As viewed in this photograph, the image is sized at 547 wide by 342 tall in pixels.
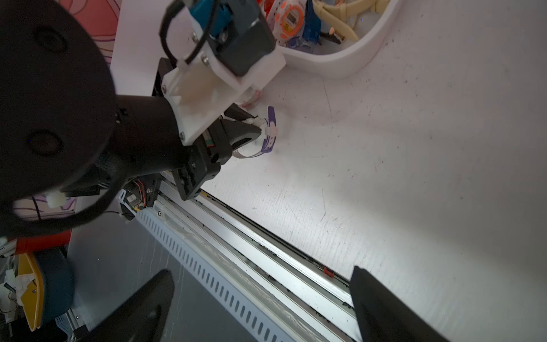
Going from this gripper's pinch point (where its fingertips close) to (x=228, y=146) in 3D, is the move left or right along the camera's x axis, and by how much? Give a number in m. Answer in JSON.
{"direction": "left", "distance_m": 0.034}

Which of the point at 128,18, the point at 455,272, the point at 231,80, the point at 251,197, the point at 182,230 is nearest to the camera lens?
the point at 231,80

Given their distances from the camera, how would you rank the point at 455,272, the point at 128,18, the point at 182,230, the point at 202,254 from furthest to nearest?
the point at 128,18, the point at 182,230, the point at 202,254, the point at 455,272

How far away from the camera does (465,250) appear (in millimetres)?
171

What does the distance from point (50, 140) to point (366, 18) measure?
0.278 meters

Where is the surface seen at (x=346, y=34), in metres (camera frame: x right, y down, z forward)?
(0.083, -0.132, 0.199)

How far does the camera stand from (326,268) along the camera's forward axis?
231 mm

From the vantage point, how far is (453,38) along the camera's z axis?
181mm

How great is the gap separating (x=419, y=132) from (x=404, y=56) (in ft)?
0.249

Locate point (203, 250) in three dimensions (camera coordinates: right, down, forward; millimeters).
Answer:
(-106, 126, 323)

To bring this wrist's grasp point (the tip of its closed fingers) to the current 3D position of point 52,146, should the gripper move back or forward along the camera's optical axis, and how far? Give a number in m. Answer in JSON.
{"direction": "back", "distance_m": 0.038}

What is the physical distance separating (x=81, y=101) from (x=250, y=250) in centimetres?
25.7

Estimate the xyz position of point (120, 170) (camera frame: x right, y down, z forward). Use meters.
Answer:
(-0.099, 0.000, 0.130)

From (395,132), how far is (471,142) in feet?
0.195

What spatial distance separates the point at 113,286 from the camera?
46.3 cm

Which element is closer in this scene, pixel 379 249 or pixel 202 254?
pixel 379 249

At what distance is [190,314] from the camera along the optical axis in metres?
0.332

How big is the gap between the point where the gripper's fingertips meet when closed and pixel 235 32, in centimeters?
12.7

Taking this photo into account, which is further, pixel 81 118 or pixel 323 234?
pixel 323 234

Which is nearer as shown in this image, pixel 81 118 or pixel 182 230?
pixel 81 118

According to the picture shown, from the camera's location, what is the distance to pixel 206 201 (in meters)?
0.330

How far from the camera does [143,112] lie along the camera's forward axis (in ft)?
0.449

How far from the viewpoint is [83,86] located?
0.206 feet

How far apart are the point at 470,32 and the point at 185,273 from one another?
472 millimetres

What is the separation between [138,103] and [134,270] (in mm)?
427

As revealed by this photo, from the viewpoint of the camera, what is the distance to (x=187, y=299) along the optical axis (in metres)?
0.336

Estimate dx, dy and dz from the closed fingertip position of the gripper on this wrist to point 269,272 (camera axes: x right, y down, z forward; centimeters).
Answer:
(0.4, 8.0, 16.9)
